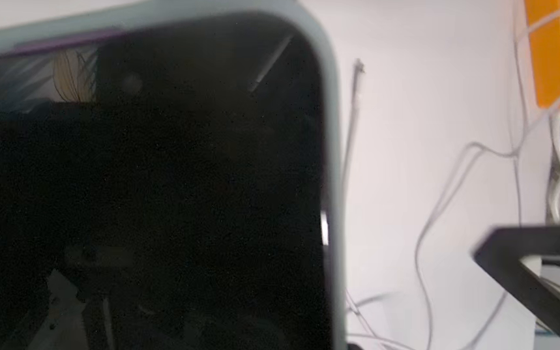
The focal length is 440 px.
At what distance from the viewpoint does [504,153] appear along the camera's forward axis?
591 millimetres

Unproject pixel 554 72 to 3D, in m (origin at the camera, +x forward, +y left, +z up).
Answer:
(0.594, -0.294, 0.115)

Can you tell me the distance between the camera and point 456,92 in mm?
509

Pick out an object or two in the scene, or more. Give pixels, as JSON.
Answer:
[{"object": "pale blue-grey case", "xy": [332, 155]}]

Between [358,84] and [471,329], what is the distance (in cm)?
32.9

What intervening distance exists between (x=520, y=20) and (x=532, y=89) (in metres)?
0.08

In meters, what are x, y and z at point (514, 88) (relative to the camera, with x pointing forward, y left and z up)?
(0.586, -0.251, 0.098)

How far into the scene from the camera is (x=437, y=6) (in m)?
0.47

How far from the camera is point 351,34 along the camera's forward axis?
0.39 meters

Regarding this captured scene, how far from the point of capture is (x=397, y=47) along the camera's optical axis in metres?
0.44

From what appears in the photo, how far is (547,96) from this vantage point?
61.2cm

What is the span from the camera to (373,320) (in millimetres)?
475

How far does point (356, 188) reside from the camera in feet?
1.41
